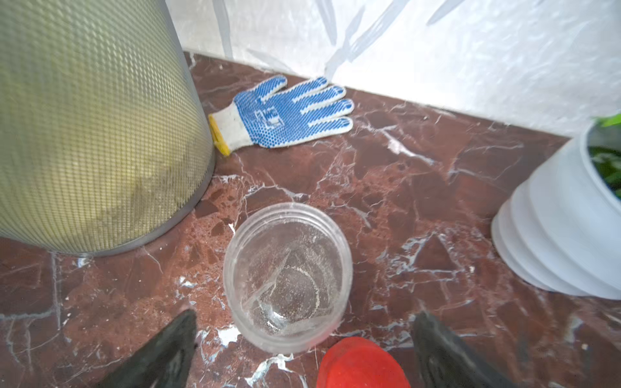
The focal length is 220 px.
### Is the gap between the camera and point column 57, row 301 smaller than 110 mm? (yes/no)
No.

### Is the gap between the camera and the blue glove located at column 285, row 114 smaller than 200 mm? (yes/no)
No.

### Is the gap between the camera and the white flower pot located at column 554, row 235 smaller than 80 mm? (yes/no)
No.

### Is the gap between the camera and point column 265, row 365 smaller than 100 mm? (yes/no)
No.

